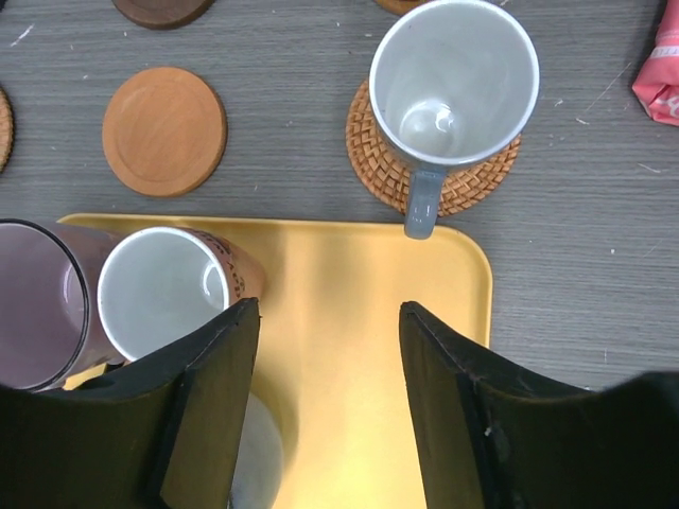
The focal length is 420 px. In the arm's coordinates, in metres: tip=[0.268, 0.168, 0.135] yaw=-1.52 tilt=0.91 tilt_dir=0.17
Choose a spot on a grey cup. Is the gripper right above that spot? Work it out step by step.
Grey cup: pixel (455, 80)
Spot straight below the gripper: (359, 292)
Error right in the picture ≈ 0.057 m
Error up in the picture ≈ 0.117 m
Picture right, in the arm's axes = (cos(yaw), sin(yaw)) = (cos(-1.52), sin(-1.52)) = (0.051, -0.999)
Picture up, in the arm's axes = (-sin(yaw), cos(yaw)) = (0.999, 0.051)
Move = error right · picture right + error up · picture up = 0.057 · (0.051, -0.999) + 0.117 · (0.999, 0.051) = (0.120, -0.051) m
Target = tip + move = (0.268, 0.168) + (0.120, -0.051) = (0.388, 0.117) m
Distance to move = √(0.120² + (-0.051)²) = 0.130 m
Lined up (within 0.02 m)? 0.130 ≥ 0.02, so no
